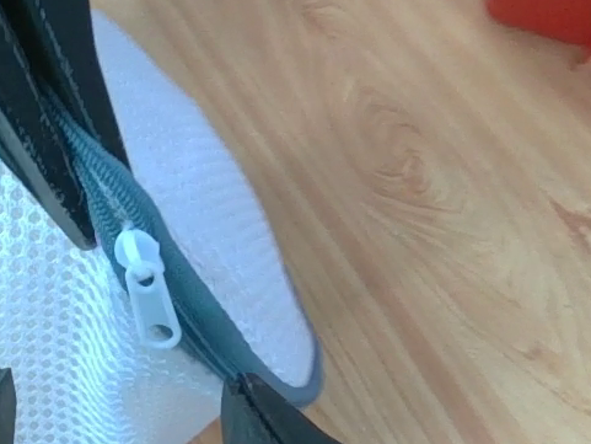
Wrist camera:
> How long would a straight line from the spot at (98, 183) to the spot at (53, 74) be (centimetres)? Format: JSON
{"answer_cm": 2.2}
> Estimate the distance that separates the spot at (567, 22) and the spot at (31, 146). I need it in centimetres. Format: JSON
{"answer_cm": 25.7}
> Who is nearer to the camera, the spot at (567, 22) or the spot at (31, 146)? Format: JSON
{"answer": "spot at (31, 146)"}
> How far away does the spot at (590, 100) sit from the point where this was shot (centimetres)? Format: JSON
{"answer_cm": 34.5}
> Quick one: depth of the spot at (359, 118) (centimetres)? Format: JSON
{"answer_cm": 34.5}
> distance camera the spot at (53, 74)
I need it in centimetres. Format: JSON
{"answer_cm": 12.9}
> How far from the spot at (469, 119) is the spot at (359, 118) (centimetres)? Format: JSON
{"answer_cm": 4.3}
